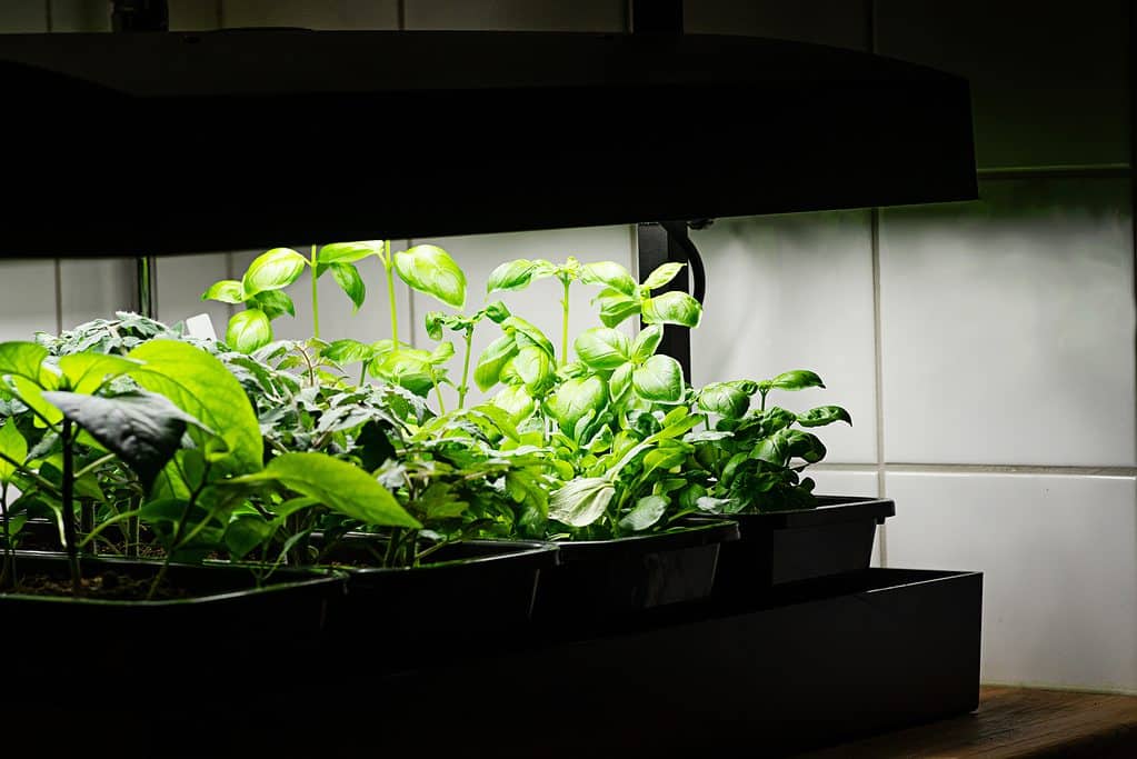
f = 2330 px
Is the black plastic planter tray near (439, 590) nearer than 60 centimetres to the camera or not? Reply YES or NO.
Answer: NO
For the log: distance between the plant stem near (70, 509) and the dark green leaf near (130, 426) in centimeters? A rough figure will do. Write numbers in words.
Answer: thirteen centimetres
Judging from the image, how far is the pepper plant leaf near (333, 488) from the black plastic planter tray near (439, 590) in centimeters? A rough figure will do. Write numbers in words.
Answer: eleven centimetres
